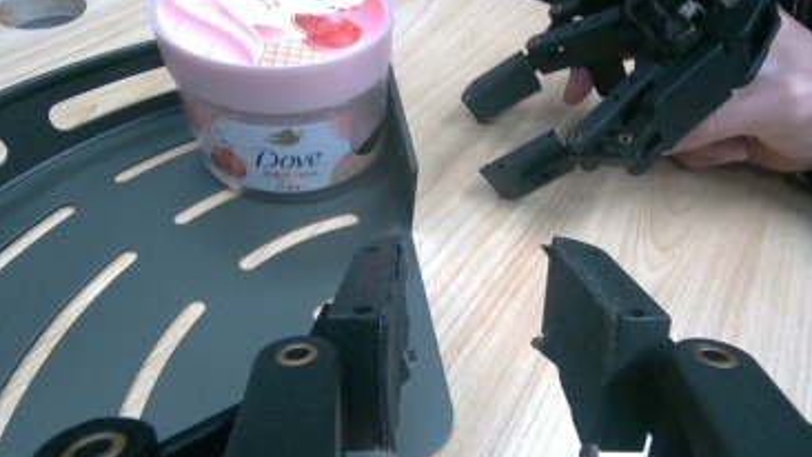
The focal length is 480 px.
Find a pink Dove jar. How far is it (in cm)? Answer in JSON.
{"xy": [278, 58], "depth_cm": 17.4}
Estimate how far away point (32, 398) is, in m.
0.163
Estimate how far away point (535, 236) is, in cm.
23.4
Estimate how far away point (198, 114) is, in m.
0.193
